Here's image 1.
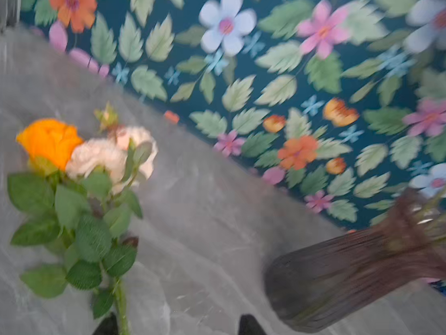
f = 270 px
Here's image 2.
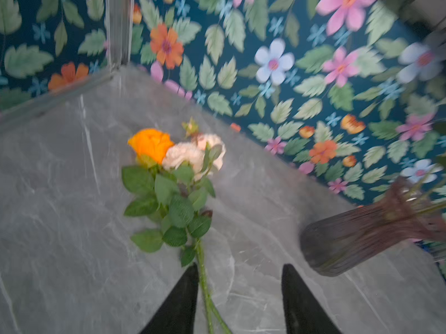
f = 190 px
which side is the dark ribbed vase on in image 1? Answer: right
